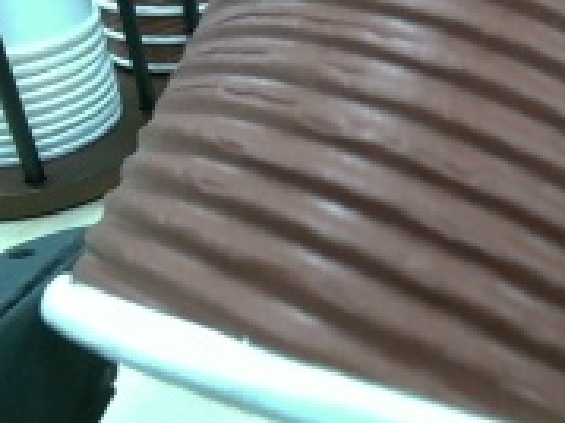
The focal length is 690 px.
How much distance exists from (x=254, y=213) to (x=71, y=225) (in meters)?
0.22

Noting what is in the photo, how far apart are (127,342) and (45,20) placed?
22.6cm

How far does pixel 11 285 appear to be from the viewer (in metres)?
0.08

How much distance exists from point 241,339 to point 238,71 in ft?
0.09

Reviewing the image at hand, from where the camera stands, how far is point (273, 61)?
0.06 m

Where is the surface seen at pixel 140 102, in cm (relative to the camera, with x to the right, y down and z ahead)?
(-6.1, -4.8, 30.9)

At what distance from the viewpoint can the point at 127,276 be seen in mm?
64

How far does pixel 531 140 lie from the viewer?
0.175 feet

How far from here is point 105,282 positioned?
6.6cm

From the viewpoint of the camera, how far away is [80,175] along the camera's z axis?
0.27m

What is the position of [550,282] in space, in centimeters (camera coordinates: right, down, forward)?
(2.1, 0.5, 5.1)

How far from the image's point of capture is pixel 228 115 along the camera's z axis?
64 millimetres

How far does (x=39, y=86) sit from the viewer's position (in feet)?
0.87

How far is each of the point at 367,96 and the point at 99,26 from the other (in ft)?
0.83

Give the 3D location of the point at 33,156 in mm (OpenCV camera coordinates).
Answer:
(-89, -20, 261)

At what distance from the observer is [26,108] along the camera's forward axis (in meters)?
0.27

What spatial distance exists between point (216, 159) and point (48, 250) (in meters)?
0.03
